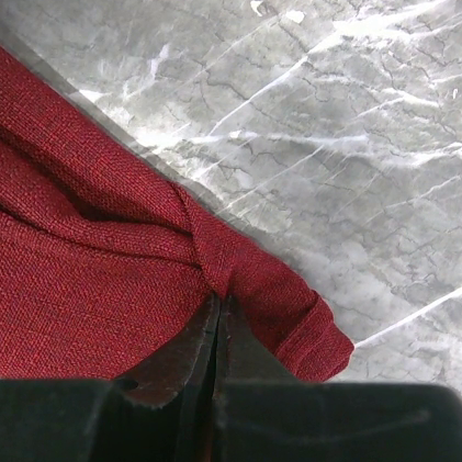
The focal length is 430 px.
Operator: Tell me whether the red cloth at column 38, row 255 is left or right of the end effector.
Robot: left
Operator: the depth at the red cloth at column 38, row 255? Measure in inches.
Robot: 5.3 in
